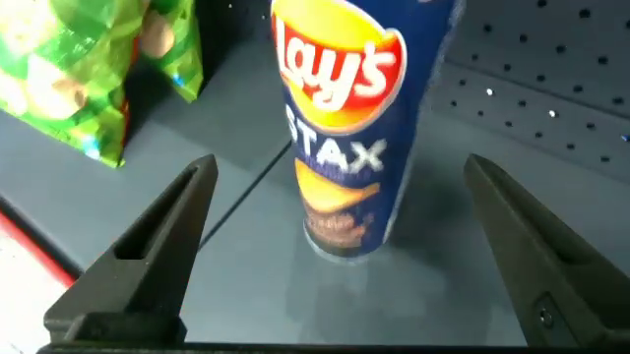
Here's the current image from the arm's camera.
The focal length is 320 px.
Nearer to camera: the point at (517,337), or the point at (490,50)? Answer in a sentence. The point at (517,337) is in front.
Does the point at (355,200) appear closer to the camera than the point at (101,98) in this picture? yes
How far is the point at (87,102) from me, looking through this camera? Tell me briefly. Estimated at 0.258 m.
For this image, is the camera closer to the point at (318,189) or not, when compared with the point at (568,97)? yes
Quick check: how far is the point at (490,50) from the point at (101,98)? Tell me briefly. 0.311 m
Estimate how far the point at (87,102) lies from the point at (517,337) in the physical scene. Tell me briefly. Approximately 0.351 m.
